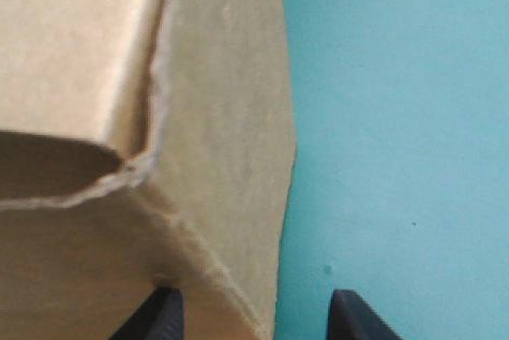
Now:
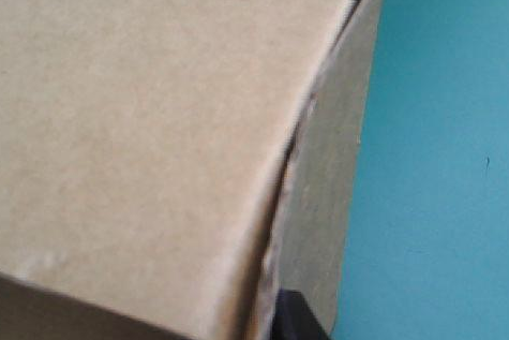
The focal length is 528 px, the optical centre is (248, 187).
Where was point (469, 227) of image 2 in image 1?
[405, 30]
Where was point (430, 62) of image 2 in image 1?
out of view
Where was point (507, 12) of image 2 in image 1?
out of view
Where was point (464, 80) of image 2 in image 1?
out of view
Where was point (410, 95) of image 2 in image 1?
out of view
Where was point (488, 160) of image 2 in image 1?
out of view
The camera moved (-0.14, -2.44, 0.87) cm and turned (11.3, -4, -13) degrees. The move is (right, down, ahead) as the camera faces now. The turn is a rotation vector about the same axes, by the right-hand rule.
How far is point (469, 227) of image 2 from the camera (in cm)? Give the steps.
In image 1: (405, 30)
Lens distortion: small
Without the rotation = (405, 30) rotated by (-11.3, 4, 13) degrees = (460, 178)
Shift in y = 178 - 227 = -49 px
Pixels from centre = 178 - 187 = -9 px
Depth = (focal length · move down - pixels from centre · move ahead) / shift = (528 · (-2.44) - (-9) · 0.87) / (-49) = (-1288.32 - (-7.83)) / (-49) = -1280.49 / (-49) = 26.1 cm
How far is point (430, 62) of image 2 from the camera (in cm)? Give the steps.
In image 1: out of view, so can't triangulate
Estimated depth ≈ 31.3 cm
